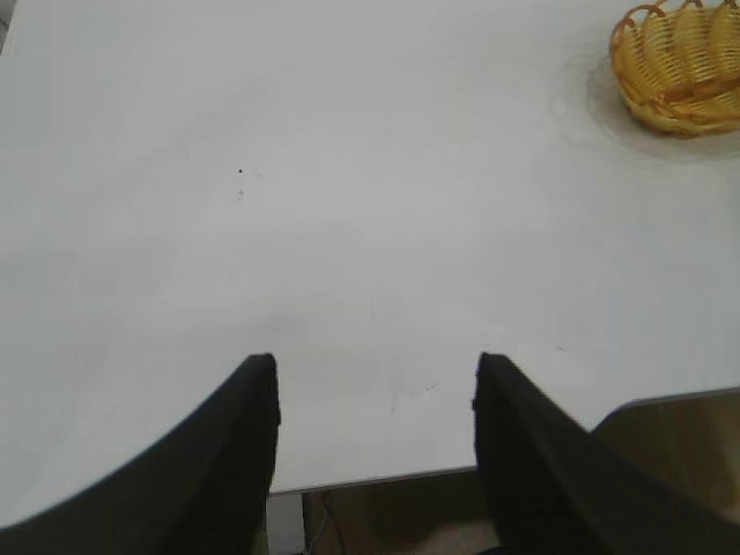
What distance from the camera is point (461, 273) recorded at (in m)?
0.390

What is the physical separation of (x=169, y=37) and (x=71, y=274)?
0.745 ft

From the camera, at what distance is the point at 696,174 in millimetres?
423

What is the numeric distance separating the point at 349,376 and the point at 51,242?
227 millimetres

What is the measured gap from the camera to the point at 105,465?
13.30 inches

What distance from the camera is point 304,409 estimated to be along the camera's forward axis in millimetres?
350

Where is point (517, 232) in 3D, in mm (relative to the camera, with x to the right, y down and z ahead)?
(94, -20, 404)

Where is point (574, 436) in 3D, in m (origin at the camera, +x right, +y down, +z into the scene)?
(0.029, 0.026, 0.089)

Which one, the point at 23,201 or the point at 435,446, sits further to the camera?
the point at 23,201

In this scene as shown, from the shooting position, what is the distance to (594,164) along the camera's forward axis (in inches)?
16.91

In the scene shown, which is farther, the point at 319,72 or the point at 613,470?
the point at 319,72

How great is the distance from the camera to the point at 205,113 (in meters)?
0.463

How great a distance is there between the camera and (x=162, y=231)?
41.2cm

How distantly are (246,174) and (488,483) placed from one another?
358mm

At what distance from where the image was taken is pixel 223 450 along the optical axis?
0.085 metres

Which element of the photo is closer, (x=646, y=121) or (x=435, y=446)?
(x=435, y=446)

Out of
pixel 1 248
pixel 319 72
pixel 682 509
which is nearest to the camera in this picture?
pixel 682 509

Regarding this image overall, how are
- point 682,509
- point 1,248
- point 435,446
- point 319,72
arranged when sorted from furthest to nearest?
point 319,72, point 1,248, point 435,446, point 682,509

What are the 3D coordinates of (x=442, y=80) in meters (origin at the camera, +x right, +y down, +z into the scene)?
(0.051, -0.144, 0.474)

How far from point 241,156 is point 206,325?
0.135 meters

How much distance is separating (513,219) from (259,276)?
176 mm

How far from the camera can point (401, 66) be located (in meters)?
0.483
